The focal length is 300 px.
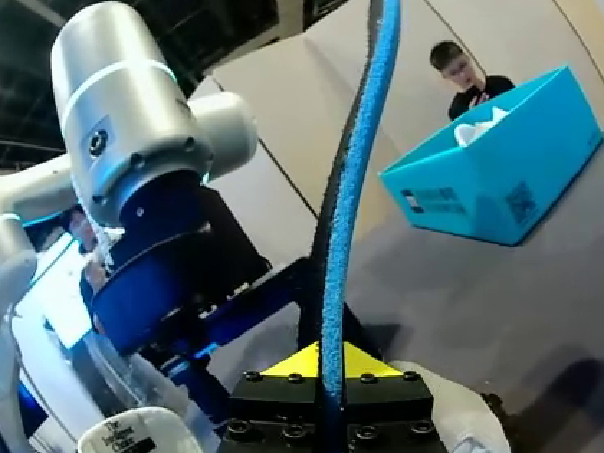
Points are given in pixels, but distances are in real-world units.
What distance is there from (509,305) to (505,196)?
0.138 meters

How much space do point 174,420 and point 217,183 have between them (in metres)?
1.689

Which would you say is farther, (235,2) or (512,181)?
(235,2)

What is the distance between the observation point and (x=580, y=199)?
0.263 metres

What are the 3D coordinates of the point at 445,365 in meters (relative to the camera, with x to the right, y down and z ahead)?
(0.130, 0.130, 0.236)

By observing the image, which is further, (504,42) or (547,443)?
(504,42)

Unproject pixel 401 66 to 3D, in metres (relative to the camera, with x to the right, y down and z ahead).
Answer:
(0.604, -1.014, 1.643)

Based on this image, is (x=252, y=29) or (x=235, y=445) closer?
(x=235, y=445)

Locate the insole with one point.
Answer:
(350, 168)

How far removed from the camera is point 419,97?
166.9 centimetres

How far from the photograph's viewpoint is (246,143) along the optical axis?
32.7cm

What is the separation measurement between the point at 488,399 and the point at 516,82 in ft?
6.866

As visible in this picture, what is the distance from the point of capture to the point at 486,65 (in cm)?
147.6

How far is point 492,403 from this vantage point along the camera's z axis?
0.105 meters

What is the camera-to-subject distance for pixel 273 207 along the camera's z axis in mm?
1674

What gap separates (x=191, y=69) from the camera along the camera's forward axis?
15.747 feet

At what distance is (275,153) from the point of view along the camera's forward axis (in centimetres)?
162.1

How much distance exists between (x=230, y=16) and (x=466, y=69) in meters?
4.507
